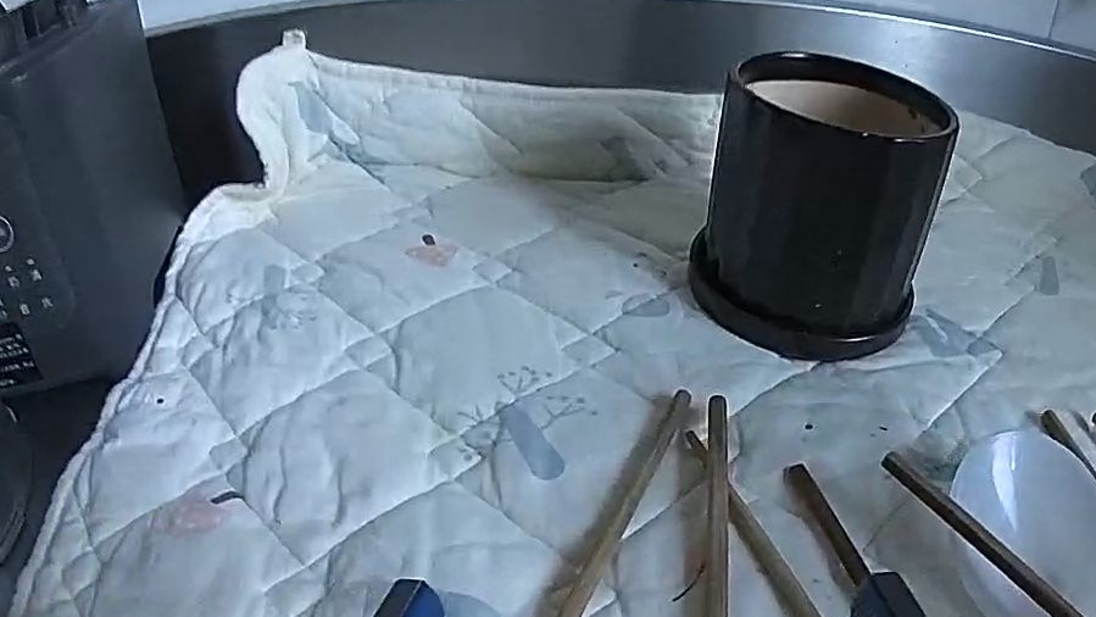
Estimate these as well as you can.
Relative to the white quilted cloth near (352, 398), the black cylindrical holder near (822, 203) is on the right in the image.
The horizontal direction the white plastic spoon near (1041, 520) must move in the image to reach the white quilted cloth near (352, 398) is left.
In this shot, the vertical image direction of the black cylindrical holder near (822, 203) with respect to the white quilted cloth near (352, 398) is up.
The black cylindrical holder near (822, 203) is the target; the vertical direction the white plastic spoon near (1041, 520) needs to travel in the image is up.
